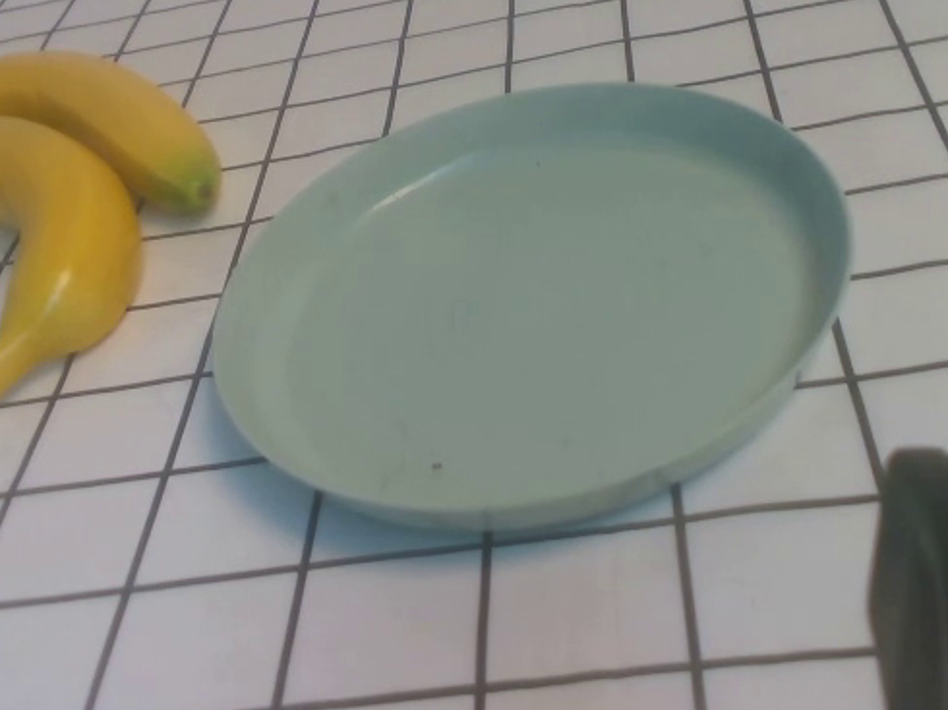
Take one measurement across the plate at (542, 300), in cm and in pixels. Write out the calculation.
True size ~ 18.0 cm
Edges: (217, 388), (848, 231)
Size in pixels = sqrt((848 - 217)**2 + (388 - 231)**2) = 650 px
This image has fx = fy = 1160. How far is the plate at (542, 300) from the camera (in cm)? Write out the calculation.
Depth = focal length * true size / size in pixels = 1160 * 18.0 / 650 = 32.1 cm
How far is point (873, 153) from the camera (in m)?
0.368
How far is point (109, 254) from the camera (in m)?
0.378
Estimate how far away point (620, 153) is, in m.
0.390
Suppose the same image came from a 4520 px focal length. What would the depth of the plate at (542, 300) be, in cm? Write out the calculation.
Depth = focal length * true size / size in pixels = 4520 * 18.0 / 650 = 125.2 cm
